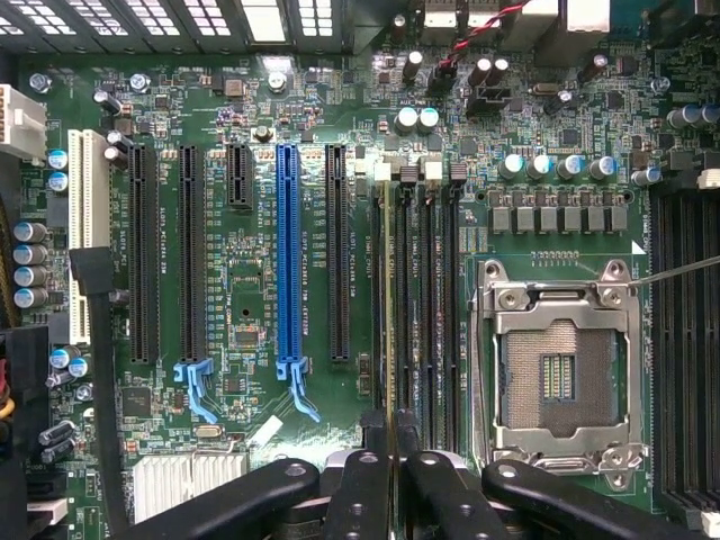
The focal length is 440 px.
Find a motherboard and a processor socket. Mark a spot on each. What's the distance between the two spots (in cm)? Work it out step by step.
Motherboard: at (343, 241), depth ≈ 19.1 cm
Processor socket: at (564, 353), depth ≈ 19.4 cm
Gap across the image ≈ 10.9 cm
Depth gap = 19.4 - 19.1 = 0.3 cm
Total distance = sqrt(gap across the image^2 + depth gap^2) = sqrt(10.9^2 + 0.3^2) = 10.9 cm
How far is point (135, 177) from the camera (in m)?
0.182
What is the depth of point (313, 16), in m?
0.168
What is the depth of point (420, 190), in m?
0.189
